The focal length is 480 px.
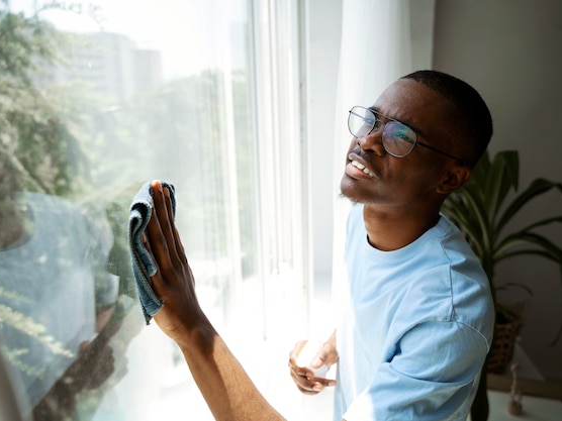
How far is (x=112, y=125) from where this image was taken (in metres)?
0.64

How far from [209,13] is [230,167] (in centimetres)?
38

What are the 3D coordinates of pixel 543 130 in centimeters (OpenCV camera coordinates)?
(115, -35, 210)

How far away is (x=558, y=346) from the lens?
2375mm

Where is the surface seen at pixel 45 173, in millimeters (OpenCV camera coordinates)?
(-242, -39, 497)

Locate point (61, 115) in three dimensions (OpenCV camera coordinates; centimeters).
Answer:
(-24, -10, 52)

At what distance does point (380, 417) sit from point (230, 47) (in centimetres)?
90

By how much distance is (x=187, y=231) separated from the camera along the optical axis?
97 centimetres

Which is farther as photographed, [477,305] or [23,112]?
[477,305]

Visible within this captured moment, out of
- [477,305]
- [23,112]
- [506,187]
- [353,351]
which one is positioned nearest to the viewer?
[23,112]

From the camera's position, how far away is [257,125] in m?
1.45

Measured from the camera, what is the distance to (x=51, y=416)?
523 millimetres

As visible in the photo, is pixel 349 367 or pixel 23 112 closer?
pixel 23 112

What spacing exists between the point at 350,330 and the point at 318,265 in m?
0.91

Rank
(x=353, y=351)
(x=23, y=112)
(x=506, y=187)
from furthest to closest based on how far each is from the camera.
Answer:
(x=506, y=187) > (x=353, y=351) > (x=23, y=112)

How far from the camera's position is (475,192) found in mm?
1755

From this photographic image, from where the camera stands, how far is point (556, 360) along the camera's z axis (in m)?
2.39

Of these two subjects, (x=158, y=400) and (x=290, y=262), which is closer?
(x=158, y=400)

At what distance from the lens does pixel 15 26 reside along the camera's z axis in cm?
44

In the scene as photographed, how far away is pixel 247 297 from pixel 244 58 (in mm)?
697

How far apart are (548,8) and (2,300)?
87.8 inches

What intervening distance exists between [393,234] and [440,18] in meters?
1.40

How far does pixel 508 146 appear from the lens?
83.7 inches
